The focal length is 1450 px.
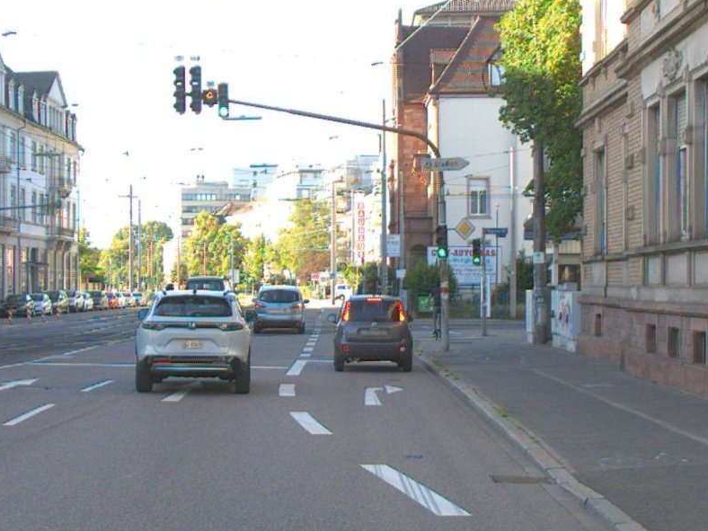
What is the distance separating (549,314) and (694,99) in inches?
746

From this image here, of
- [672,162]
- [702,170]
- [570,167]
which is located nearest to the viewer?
[702,170]

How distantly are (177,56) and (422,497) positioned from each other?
1046 inches

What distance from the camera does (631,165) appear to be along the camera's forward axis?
2557cm

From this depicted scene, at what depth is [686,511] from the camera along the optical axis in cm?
973

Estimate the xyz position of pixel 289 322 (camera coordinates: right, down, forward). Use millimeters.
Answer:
(-2235, 1889, 50403)

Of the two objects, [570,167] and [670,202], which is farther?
[570,167]

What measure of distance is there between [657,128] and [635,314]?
10.2 ft

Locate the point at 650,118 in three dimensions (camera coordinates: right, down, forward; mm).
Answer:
(4915, -2318, 24195)

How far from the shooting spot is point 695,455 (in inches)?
506

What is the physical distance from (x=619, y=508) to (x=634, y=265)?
51.6 feet

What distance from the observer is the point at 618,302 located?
29.5m

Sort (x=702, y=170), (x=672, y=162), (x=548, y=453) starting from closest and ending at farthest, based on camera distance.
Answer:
(x=548, y=453) < (x=702, y=170) < (x=672, y=162)

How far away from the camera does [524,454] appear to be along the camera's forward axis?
1391cm

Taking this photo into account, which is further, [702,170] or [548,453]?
[702,170]

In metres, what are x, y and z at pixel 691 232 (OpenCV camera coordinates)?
(4.87, -0.46, 21.05)

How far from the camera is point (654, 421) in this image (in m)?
16.1

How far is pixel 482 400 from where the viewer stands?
1981 centimetres

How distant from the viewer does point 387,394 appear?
71.9ft

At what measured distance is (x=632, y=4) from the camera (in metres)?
25.0

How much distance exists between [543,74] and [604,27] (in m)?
3.72

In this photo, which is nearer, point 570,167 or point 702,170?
point 702,170

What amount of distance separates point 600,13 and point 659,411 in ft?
55.2
